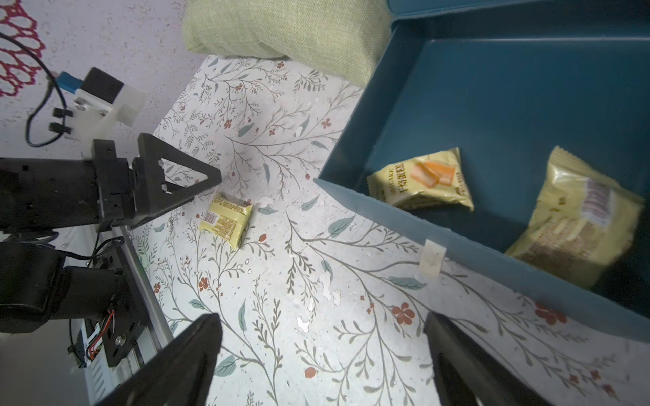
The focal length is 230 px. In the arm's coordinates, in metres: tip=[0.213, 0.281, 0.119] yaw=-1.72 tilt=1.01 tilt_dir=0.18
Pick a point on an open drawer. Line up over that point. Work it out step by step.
Open drawer: pixel (439, 229)
Going straight down, the gripper lands at: (384, 325)
Error right in the image ≈ 0.051 m
Error up in the image ≈ 0.045 m
Image right, in the arm's axes = (cos(yaw), sin(yaw)) = (cos(-1.72), sin(-1.72)) = (-0.149, -0.989)
Image up, in the arm's axes = (-sin(yaw), cos(yaw)) = (0.989, -0.149)
Move = error right * image right + error up * image up = 0.051 * (-0.149, -0.989) + 0.045 * (0.989, -0.149) = (0.037, -0.057) m
Target = tip + move = (0.213, 0.281) + (0.037, -0.057) = (0.250, 0.224) m
Distance to move = sqrt(0.037^2 + (-0.057)^2) = 0.068 m
Lined up to begin with (within 0.02 m)? 0.068 >= 0.02, so no
